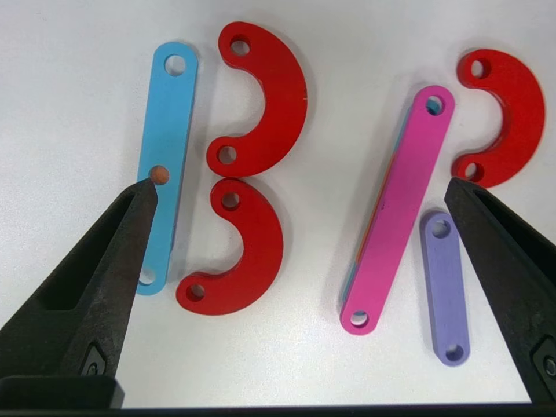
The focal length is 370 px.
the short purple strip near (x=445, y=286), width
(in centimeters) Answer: 2.0 cm
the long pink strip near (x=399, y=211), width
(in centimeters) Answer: 2.1 cm
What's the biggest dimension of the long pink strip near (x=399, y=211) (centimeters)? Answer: 13.2 cm
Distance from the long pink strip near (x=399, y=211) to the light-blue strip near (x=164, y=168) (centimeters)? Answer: 11.7 cm
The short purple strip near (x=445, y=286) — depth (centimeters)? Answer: 19.7 cm
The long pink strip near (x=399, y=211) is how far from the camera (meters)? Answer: 0.186 m
